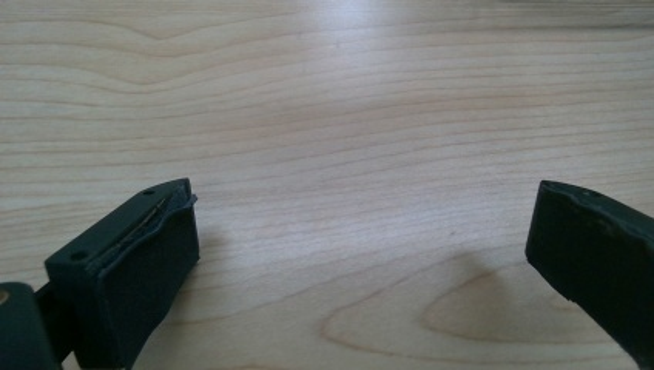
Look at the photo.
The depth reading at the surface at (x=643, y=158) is one hundred twenty-four millimetres.
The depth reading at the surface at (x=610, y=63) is one hundred forty-six millimetres.
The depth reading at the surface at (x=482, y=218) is one hundred eight millimetres.
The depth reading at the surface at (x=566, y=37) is one hundred fifty-two millimetres.
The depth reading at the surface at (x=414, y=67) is one hundred thirty-seven millimetres.
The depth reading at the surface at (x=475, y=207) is one hundred ten millimetres.
